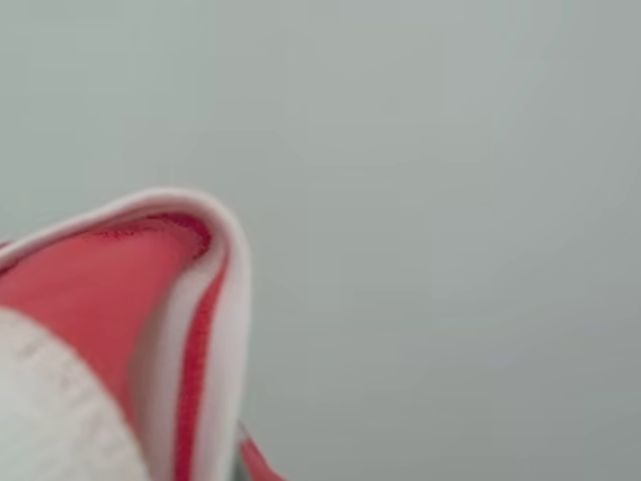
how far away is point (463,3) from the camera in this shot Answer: approximately 48.2 cm
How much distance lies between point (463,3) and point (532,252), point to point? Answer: approximately 17.6 cm
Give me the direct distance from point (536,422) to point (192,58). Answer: approximately 38.6 cm
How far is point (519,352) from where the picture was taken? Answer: approximately 57.2 cm
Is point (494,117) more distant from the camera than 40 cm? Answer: yes
